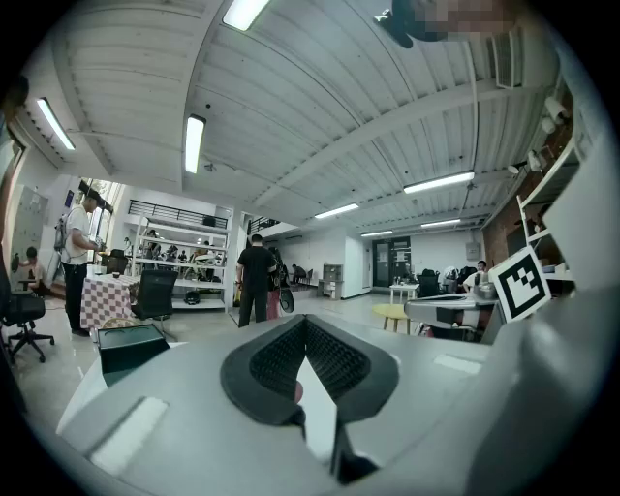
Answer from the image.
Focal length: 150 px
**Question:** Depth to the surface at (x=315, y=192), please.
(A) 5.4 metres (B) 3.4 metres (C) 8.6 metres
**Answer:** (B)

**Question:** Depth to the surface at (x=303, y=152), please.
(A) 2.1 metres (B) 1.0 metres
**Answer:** (A)

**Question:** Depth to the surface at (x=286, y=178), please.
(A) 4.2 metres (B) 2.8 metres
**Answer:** (B)

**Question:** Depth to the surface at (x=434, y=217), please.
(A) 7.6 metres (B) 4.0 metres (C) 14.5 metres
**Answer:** (B)

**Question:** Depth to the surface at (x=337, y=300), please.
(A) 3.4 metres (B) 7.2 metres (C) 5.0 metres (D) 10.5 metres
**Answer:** (C)

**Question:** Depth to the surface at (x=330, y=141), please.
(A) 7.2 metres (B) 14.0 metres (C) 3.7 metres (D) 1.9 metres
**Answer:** (D)

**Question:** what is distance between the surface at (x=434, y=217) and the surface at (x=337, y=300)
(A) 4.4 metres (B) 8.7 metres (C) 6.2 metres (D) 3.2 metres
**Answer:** (A)

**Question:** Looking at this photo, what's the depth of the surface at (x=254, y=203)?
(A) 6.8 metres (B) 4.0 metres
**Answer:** (B)

